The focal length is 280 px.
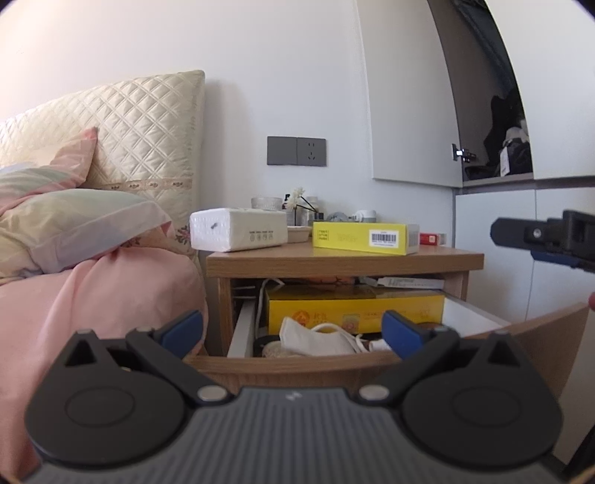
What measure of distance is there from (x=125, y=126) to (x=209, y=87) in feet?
0.949

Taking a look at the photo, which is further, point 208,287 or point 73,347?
point 208,287

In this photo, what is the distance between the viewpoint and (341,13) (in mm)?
727

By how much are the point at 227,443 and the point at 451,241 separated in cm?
99.9

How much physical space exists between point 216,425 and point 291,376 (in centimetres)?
8.6

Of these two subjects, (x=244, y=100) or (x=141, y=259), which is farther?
(x=244, y=100)

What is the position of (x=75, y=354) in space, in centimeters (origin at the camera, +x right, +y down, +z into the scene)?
(-7.3, 3.6, 6.4)

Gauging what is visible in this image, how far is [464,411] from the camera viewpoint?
0.045 m

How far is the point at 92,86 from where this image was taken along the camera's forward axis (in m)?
0.636

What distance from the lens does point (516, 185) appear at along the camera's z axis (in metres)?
0.573

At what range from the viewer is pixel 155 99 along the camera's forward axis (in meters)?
0.578

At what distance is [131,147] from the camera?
570 mm

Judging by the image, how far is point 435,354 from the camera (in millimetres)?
74

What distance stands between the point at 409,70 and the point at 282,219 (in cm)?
77.3

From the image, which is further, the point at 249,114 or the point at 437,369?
the point at 249,114

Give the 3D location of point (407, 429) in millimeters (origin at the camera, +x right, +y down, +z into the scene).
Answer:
(24, 38, 45)

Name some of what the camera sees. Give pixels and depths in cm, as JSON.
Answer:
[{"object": "pink-covered bed", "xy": [93, 290], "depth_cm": 23.2}, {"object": "long yellow carton", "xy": [353, 309], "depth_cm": 35.5}, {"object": "white face mask", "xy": [316, 341], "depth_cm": 30.5}, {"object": "white tissue pack", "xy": [238, 229], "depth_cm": 36.7}, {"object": "wooden nightstand", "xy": [342, 261], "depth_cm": 33.3}]

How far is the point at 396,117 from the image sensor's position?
77.2 centimetres
